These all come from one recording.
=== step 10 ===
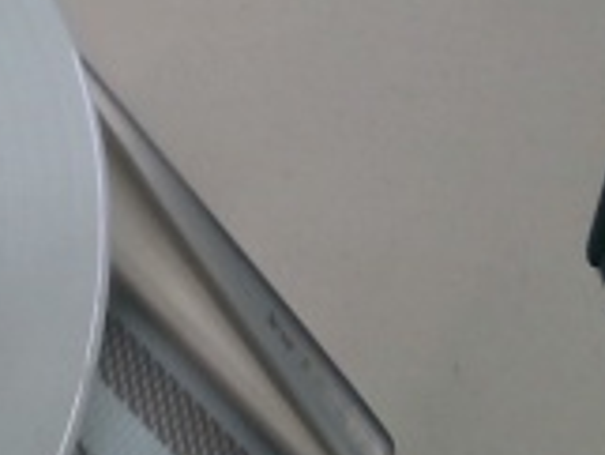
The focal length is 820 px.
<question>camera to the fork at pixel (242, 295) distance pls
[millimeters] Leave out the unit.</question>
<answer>173</answer>
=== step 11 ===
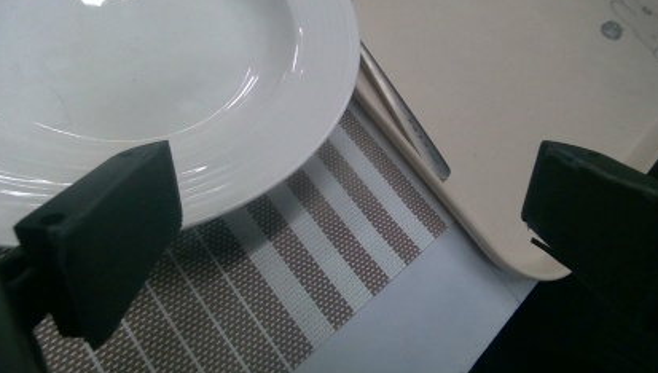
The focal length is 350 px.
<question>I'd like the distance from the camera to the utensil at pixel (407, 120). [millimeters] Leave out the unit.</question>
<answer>194</answer>
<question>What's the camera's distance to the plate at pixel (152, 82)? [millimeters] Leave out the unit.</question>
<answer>160</answer>
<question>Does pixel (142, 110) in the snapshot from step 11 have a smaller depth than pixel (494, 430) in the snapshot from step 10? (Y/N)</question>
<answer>Y</answer>
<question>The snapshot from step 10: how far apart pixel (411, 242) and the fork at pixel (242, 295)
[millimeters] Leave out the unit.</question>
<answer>45</answer>
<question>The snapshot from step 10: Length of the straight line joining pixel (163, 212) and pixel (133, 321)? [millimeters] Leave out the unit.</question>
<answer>25</answer>
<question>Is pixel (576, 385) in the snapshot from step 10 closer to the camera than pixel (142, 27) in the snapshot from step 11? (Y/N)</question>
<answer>N</answer>
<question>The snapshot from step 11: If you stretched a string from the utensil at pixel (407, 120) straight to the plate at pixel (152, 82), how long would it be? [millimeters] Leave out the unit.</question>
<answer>131</answer>
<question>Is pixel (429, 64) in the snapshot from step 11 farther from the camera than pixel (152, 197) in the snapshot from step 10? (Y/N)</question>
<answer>Y</answer>
